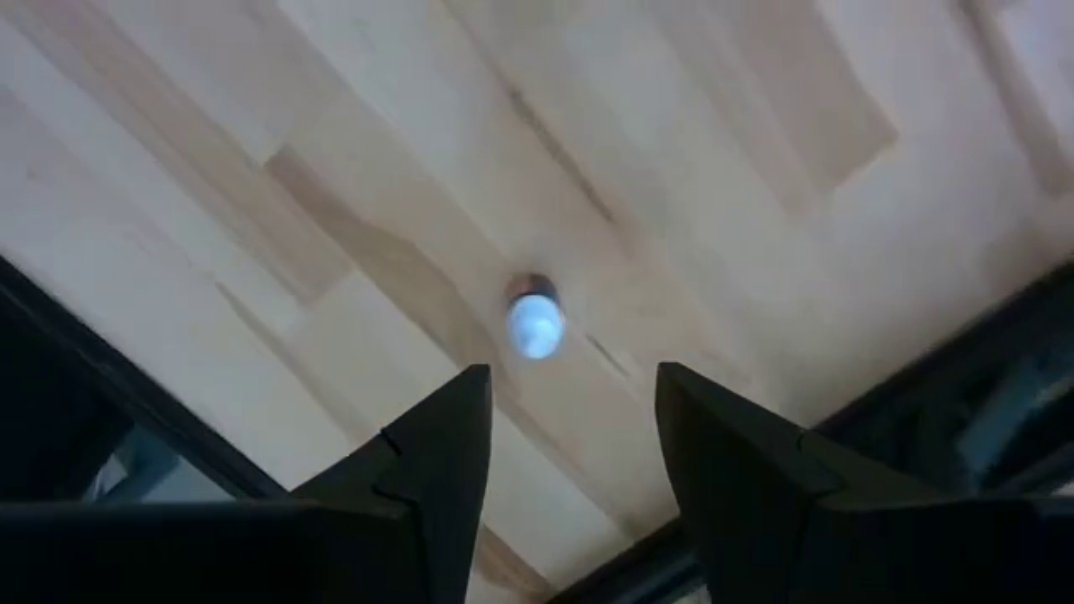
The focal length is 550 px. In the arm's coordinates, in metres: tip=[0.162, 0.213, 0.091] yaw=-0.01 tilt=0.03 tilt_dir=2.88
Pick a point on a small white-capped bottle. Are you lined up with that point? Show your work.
Small white-capped bottle: at (534, 324)
Going straight down, the gripper lands at: (571, 255)
Error right in the image ~ -0.013 m
Error up in the image ~ -0.014 m
Image right, in the arm's axes = (cos(yaw), sin(yaw)) = (cos(-0.01), sin(-0.01)) = (1.000, -0.010)
Image up, in the arm's axes = (-sin(yaw), cos(yaw)) = (0.010, 1.000)
Move = error right * image right + error up * image up = -0.013 * (1.000, -0.010) + (-0.014) * (0.010, 1.000) = (-0.013, -0.014) m
New position = tip + move = (0.162, 0.213) + (-0.013, -0.014) = (0.149, 0.199) m
Length of the move = sqrt((-0.013)**2 + (-0.014)**2) = 0.019 m
Lined up (within 0.02 m)? 0.019 < 0.02, so yes
